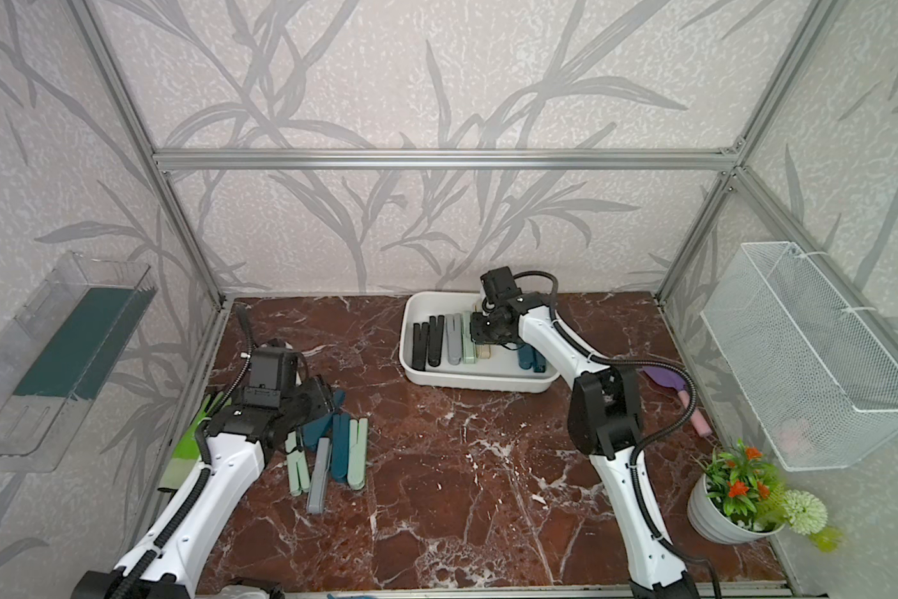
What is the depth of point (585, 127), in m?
0.94
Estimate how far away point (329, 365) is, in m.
1.09
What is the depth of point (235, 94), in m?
0.88
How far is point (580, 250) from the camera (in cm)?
117.5
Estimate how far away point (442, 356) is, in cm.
109.6
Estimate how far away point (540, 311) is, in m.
0.81
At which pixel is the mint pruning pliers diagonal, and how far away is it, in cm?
(469, 351), 107.8 cm
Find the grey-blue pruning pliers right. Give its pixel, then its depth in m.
(454, 325), 1.137 m
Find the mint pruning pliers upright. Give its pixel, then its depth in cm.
(359, 431), 95.7 cm
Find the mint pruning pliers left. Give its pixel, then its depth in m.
(299, 483), 0.888 m
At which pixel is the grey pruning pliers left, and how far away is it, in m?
(316, 498), 0.865 m
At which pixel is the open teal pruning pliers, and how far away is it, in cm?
(337, 424), 96.8 cm
